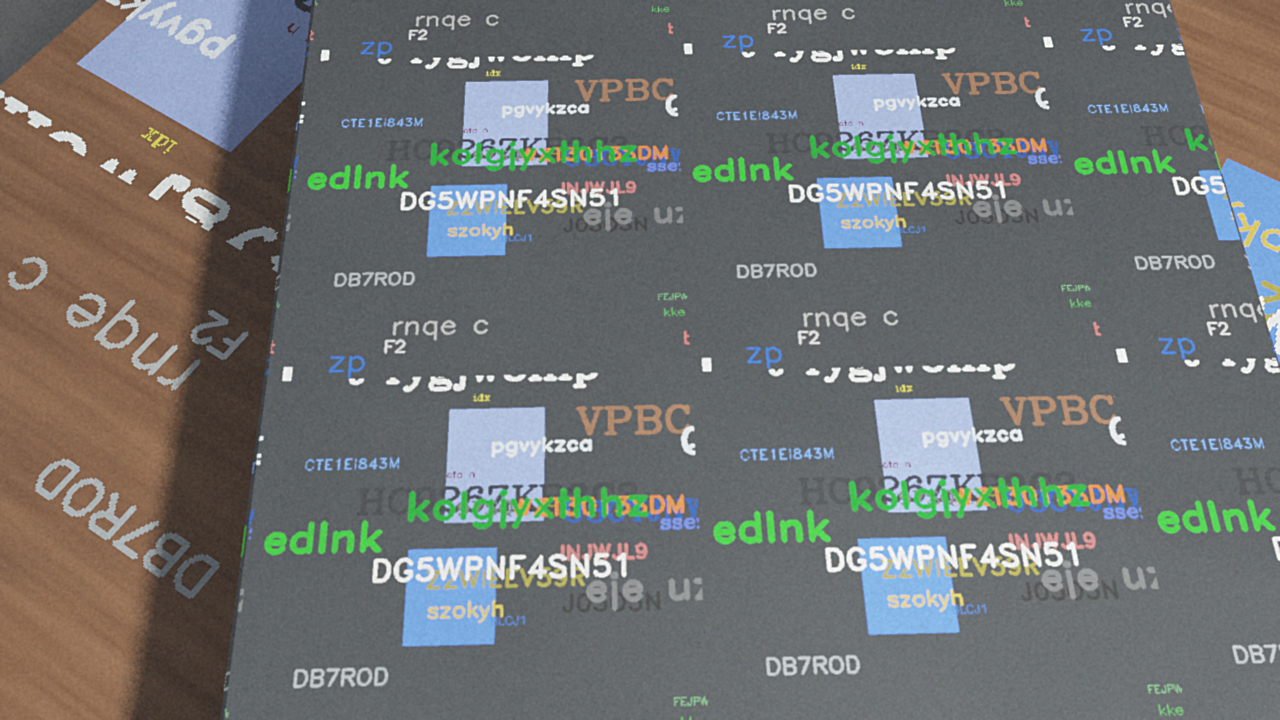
Compared to the point at (459, 323), how much farther from the lens is the point at (295, 35)? Answer: Roughly 0.113 metres
Compared to the point at (639, 493), how much farther from the lens is the point at (1069, 23)? Answer: Roughly 0.046 metres
Compared to the point at (1053, 652), how much farther from the lens is the point at (1243, 260)? Answer: Roughly 0.033 metres
If I'm looking through this camera, how far away is the point at (1087, 306)? Answer: Roughly 0.215 metres
The point at (1069, 23) is how far from the point at (295, 35)? Answer: Roughly 0.184 metres
